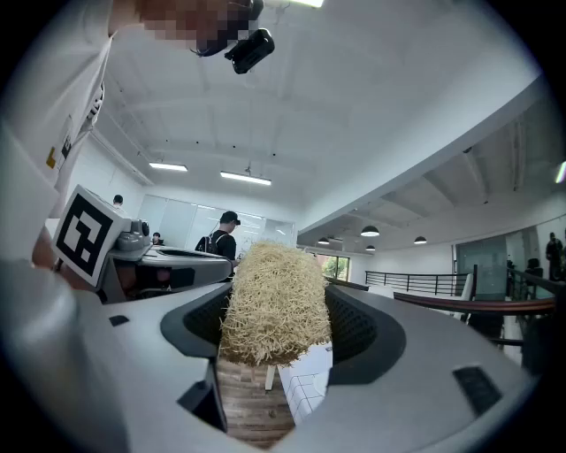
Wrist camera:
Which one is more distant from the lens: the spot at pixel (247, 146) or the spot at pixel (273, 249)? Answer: the spot at pixel (247, 146)
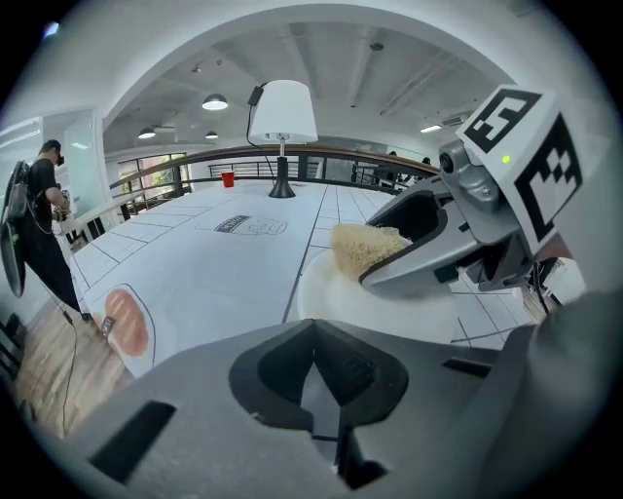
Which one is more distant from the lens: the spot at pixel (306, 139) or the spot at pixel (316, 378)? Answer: the spot at pixel (306, 139)
